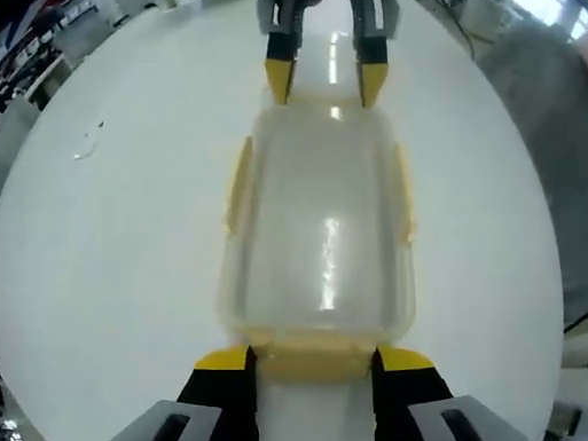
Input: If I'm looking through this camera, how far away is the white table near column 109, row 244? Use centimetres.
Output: Roughly 18cm
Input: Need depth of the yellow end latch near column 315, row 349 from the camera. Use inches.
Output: Roughly 4in
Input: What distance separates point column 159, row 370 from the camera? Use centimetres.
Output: Roughly 13cm
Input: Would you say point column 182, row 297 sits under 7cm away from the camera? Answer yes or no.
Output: No
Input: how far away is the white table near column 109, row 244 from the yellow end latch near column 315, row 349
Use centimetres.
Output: Roughly 20cm
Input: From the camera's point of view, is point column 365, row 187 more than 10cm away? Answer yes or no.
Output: Yes
